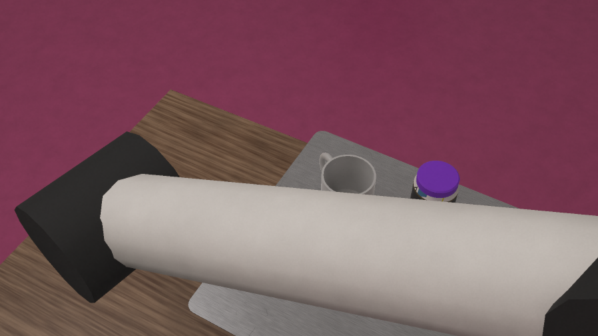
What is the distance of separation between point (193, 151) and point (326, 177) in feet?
0.84

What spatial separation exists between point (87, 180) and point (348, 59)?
227.4 cm

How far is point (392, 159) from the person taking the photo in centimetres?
108.1

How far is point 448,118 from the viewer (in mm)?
2441

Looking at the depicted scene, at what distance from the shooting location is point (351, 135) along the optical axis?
239.0 centimetres

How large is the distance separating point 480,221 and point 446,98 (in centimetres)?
226.3

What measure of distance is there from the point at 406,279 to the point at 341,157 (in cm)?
65.2

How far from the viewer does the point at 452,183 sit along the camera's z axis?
870 millimetres

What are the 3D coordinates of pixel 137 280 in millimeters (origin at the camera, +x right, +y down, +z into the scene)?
(-235, 164, 939)

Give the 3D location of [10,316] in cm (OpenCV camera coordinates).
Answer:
(-40.6, 20.9, 90.4)

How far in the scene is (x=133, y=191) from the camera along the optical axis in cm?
45.2

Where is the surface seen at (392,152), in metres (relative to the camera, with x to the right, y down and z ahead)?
(0.338, -0.057, 2.333)

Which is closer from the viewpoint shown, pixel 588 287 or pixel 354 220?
pixel 588 287

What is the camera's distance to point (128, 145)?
1.604ft

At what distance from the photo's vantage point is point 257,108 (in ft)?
8.16

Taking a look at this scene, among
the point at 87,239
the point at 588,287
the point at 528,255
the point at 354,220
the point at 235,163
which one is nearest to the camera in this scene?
the point at 588,287

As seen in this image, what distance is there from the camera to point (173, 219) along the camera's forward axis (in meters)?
0.42

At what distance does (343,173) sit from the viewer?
100.6cm

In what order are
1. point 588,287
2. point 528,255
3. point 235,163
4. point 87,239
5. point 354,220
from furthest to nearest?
point 235,163
point 87,239
point 354,220
point 528,255
point 588,287

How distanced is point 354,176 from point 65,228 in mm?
617

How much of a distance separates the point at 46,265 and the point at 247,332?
0.33 metres

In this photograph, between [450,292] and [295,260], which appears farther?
[295,260]

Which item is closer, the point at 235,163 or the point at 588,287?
the point at 588,287
